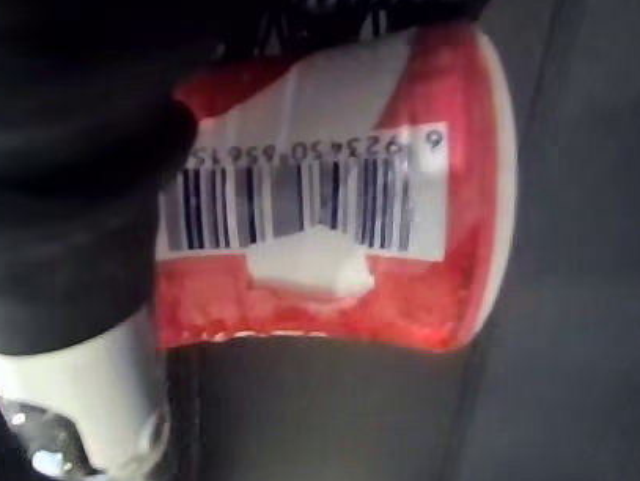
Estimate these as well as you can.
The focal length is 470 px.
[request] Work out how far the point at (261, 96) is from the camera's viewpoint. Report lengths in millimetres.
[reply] 88 mm.
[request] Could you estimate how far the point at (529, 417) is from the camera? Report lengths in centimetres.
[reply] 37.3 cm.
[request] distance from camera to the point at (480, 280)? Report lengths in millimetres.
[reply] The depth is 94 mm.
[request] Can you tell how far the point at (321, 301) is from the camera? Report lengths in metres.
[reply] Around 0.095 m.
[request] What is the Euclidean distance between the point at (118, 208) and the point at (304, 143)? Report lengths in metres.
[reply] Approximately 0.039 m.
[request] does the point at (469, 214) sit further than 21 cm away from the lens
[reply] Nope
